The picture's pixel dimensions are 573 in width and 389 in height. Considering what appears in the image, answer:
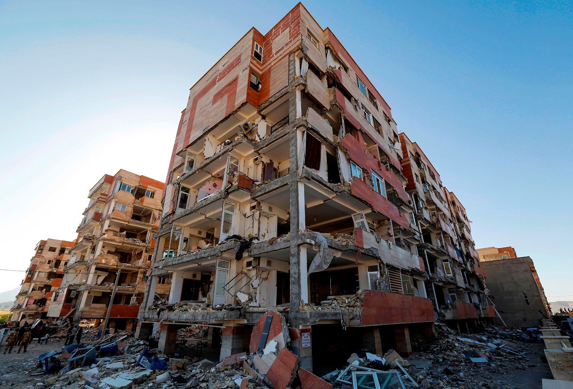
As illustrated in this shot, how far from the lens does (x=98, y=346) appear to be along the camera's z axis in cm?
1731

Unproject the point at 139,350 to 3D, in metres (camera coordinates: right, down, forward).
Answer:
(-9.90, 10.52, 17.97)

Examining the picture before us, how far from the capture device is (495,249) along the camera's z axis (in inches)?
2480

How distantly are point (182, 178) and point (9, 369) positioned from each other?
15721mm

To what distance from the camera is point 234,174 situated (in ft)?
64.4

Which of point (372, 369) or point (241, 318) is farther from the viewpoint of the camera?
point (241, 318)

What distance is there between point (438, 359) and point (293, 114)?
17.3 meters

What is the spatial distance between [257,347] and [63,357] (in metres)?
12.1

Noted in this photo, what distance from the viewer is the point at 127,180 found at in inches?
1483

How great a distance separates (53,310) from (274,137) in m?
36.7

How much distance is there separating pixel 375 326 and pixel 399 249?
7.54 metres

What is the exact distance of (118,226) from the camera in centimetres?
3534

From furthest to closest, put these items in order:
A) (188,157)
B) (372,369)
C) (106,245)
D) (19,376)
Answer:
(106,245), (188,157), (19,376), (372,369)

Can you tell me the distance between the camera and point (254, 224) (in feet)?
59.3

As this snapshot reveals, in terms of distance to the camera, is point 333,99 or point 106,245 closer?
point 333,99

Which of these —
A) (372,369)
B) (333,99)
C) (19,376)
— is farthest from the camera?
(333,99)

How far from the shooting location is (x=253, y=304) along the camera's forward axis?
601 inches

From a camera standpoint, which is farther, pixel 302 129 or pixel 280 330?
pixel 302 129

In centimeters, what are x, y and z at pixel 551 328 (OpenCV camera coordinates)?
(1458, 738, 1467)

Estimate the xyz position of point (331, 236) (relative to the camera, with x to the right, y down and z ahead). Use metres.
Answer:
(2.51, 2.37, 15.04)

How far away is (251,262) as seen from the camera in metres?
16.8

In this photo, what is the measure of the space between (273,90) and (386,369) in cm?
1860

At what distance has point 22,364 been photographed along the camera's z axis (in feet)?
48.8
